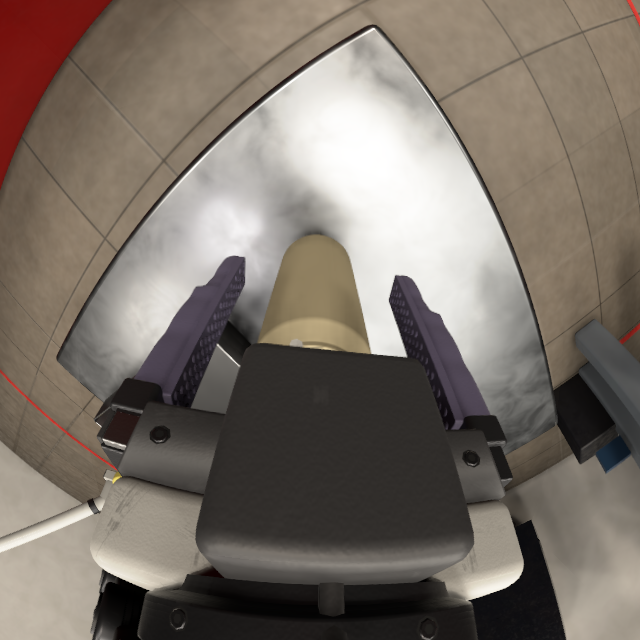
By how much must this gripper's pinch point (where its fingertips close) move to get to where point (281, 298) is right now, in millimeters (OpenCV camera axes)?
(-23, 9, 23)

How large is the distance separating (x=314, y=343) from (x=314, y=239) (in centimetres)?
14.9

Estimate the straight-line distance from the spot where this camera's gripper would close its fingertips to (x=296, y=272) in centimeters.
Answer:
5.2

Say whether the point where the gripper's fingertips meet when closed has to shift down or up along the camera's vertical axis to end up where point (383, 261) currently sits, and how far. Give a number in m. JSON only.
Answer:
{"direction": "up", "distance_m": 0.039}

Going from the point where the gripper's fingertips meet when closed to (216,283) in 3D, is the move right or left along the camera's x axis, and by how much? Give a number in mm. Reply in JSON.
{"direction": "left", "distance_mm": 45}

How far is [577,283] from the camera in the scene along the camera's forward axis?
1189 millimetres

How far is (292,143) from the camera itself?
0.25 meters

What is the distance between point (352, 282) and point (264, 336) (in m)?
0.09

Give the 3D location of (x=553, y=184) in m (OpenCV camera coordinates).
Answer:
(0.978, -0.568, 0.951)

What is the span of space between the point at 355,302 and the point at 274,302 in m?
0.05

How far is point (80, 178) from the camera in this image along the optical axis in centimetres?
93.7

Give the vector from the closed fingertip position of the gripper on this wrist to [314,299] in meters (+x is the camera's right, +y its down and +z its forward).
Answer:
(-0.003, 0.011, 0.009)

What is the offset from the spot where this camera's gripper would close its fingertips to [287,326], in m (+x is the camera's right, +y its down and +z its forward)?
(-0.016, 0.026, -0.008)

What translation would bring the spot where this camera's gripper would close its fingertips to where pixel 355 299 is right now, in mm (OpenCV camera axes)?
(24, 9, 38)

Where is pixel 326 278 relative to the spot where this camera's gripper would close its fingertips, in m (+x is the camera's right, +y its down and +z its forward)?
(0.005, -0.005, 0.036)

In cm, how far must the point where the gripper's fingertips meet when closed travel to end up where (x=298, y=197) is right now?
14.9

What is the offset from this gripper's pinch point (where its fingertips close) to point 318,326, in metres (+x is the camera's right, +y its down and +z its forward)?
(0.000, 0.026, -0.010)

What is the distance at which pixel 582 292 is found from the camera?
1.22 meters

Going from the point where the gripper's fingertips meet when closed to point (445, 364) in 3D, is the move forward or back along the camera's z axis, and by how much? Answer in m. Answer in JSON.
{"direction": "back", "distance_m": 0.065}

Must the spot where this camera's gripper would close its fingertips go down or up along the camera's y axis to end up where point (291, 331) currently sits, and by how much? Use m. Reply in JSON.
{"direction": "down", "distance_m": 0.028}
